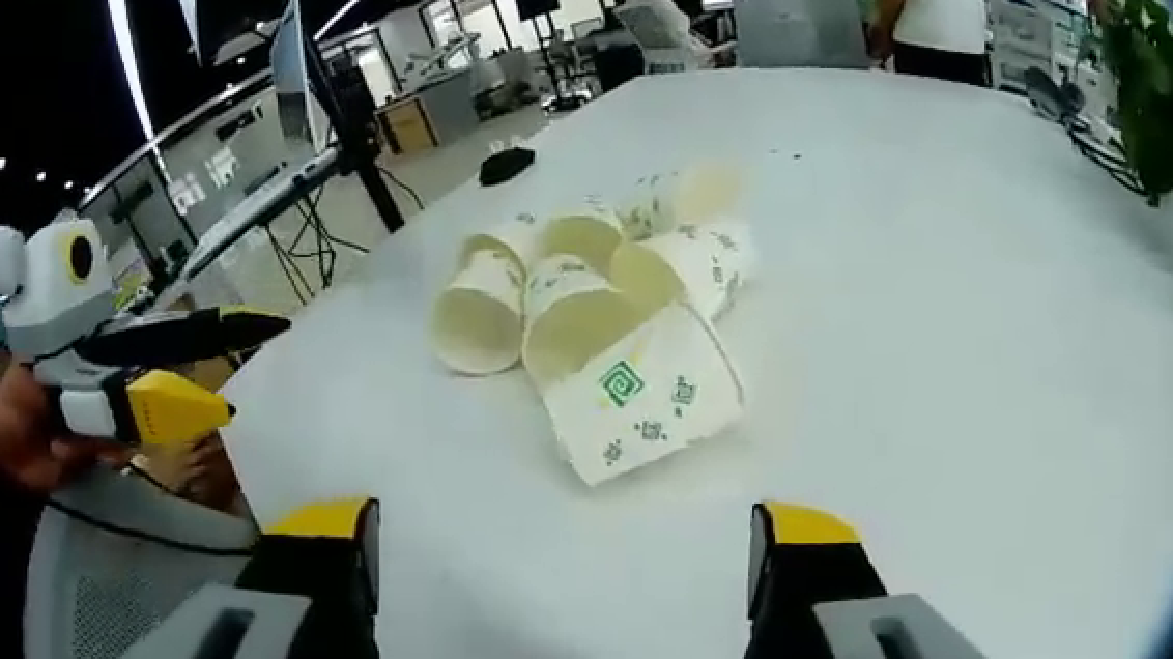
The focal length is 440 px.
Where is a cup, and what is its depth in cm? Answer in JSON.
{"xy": [479, 311], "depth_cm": 28.1}
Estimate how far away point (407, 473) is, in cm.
25.3
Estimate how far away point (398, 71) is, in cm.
515.7
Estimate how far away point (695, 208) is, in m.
0.320
